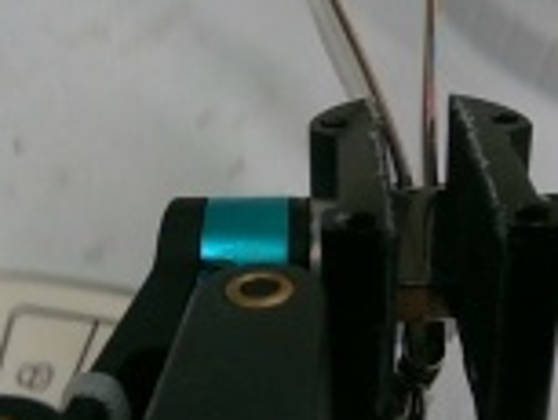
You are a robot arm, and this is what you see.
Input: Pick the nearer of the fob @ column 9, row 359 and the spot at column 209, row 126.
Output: fob @ column 9, row 359
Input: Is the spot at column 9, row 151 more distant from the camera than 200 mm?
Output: no
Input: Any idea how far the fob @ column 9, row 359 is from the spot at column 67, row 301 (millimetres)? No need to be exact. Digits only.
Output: 23
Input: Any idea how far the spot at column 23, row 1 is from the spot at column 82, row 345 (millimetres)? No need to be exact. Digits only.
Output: 100
